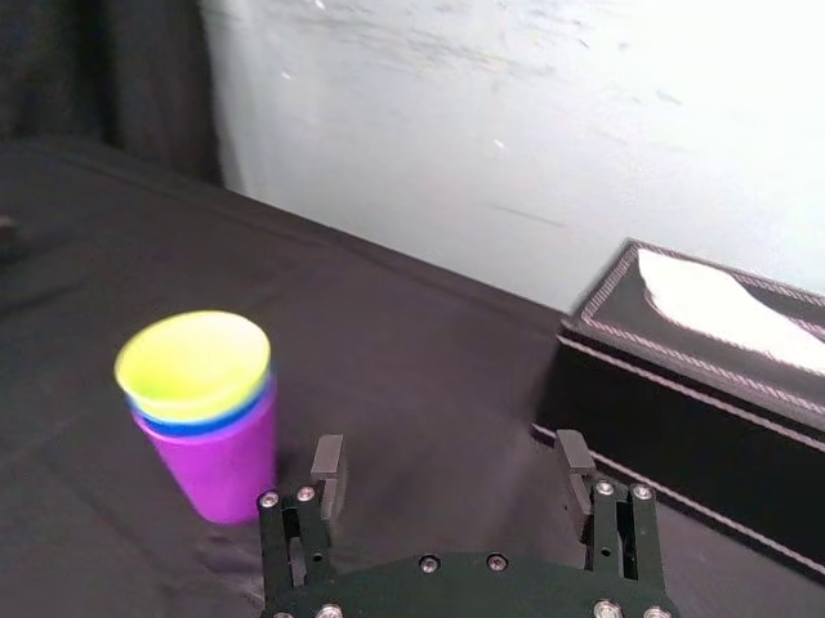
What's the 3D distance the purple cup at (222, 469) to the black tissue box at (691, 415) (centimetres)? I'd say 23.3 cm.
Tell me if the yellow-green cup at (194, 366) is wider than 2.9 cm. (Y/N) Y
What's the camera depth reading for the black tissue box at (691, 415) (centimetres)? Depth: 25.6 cm.
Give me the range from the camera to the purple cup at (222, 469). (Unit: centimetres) Roughly 23.8 cm.
